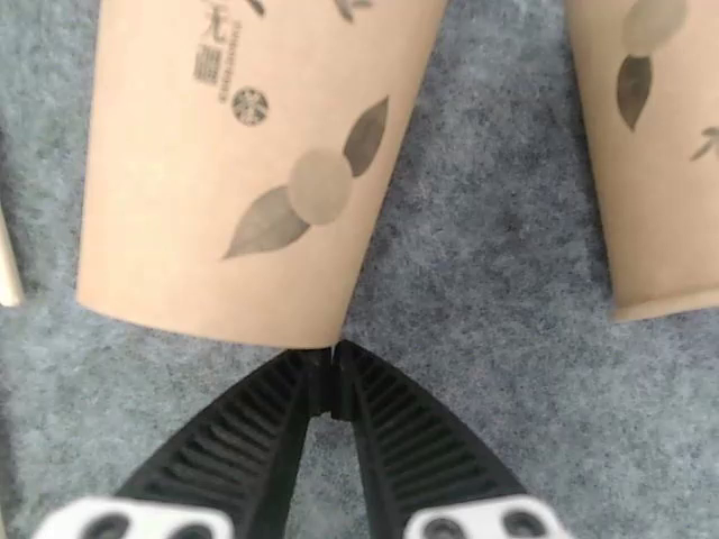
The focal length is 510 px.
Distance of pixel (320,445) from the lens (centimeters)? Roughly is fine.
13 cm

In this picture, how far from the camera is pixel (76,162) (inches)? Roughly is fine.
5 in

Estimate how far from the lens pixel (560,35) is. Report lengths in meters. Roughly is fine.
0.15 m

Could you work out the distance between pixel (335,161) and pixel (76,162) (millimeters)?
86 mm

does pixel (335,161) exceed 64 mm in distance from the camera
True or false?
true

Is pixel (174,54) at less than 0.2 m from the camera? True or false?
true

